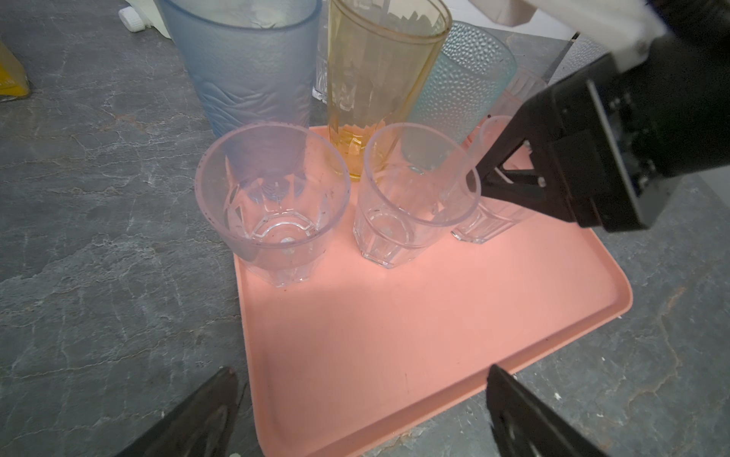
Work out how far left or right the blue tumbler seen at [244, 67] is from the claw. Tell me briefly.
5.9 cm to the left.
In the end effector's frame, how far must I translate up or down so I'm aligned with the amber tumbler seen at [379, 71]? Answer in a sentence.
The gripper's vertical error to the amber tumbler seen at [379, 71], expressed in its own frame, is 10.0 cm up.
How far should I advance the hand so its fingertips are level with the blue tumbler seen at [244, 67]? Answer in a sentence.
The blue tumbler seen at [244, 67] is 9.2 cm ahead.
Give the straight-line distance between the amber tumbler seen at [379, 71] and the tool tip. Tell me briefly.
About 16.5 cm.
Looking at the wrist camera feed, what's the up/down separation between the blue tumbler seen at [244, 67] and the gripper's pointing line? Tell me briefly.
Roughly 9.9 cm up.
